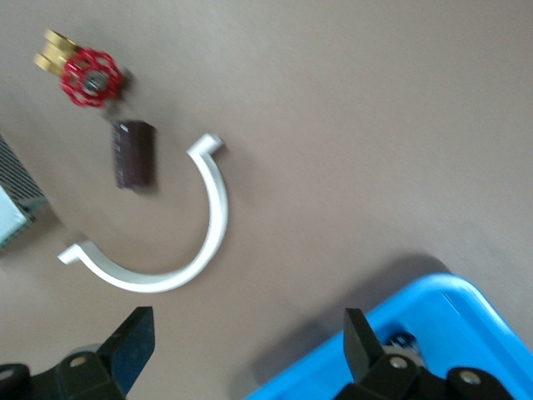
Forward gap along the gripper's pointing direction between gripper tips and the dark brown electrolytic capacitor? Use mm. Digits only. 137
Should you shift left or right to be lined up with the red-handled brass valve? left
The dark brown electrolytic capacitor - right of the hand or not? no
How far is the white curved clip from the end of the gripper fingers? Use mm. Digits only. 144
Along the approach vector, what's the offset from the TCP to the red-handled brass valve? Use mm. Digits only. 115
